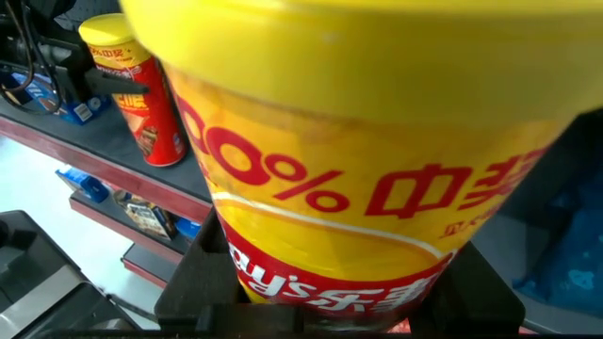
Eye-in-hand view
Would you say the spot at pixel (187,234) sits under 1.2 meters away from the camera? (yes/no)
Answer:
yes
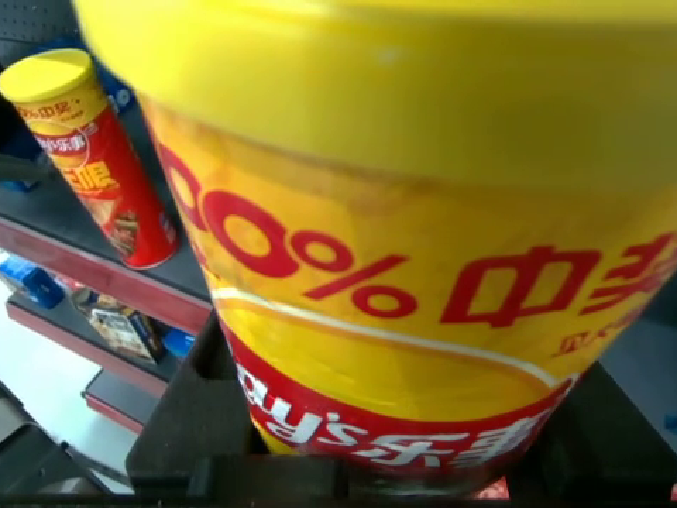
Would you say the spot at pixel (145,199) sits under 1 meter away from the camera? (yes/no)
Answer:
yes
